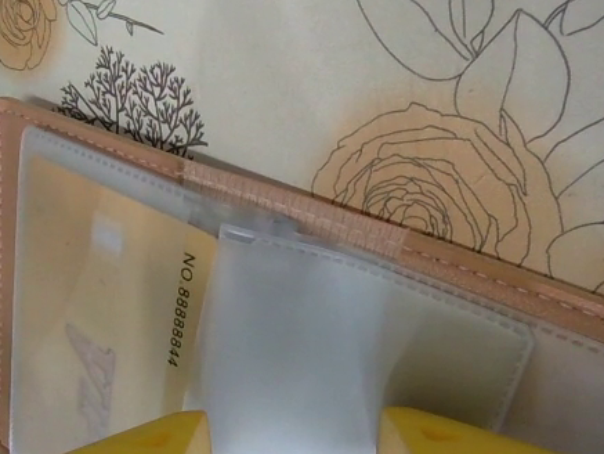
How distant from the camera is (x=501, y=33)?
0.255 feet

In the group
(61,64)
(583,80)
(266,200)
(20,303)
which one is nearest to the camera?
(583,80)

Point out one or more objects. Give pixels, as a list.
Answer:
- lifted clear leaf (300,368)

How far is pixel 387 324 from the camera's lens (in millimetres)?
92

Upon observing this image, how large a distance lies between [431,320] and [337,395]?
2.3 cm

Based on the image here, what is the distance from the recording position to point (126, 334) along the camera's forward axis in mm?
119

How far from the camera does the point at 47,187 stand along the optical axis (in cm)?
12.6

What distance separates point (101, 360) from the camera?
12.6 centimetres

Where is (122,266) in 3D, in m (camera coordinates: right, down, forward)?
(-0.039, 0.009, 0.117)

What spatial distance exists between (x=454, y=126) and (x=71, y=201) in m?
0.086

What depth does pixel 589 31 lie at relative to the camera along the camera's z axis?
7.3 centimetres

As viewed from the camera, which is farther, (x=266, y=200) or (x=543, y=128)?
(x=266, y=200)

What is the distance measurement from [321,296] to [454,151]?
3.3cm

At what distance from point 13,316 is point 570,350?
0.135m

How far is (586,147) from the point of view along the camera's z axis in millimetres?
75

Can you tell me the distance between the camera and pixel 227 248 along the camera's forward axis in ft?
0.333

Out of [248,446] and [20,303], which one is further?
[20,303]

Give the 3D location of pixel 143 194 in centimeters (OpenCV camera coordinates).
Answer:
(-3.3, -0.7, 11.1)
